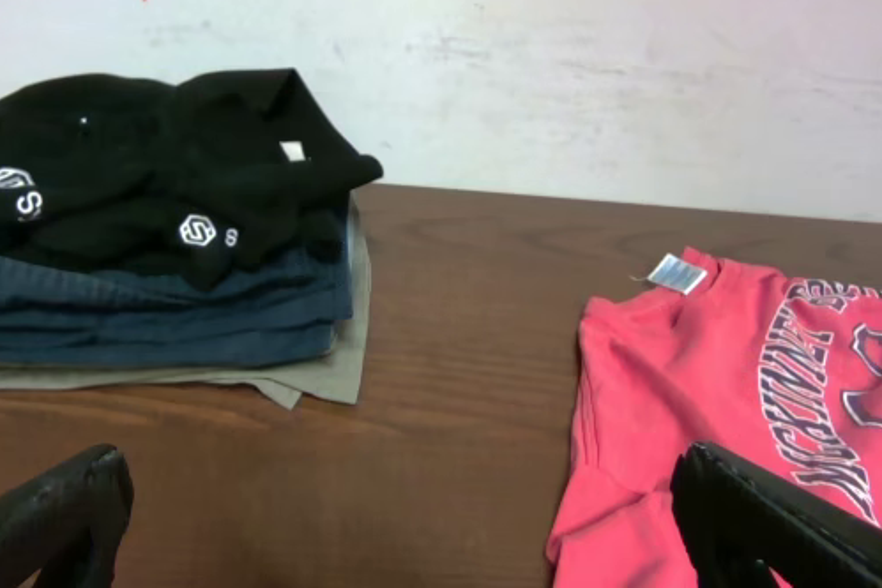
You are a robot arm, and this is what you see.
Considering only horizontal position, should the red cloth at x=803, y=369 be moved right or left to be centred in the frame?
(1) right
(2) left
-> (2)
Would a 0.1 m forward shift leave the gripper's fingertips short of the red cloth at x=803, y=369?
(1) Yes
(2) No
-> (1)
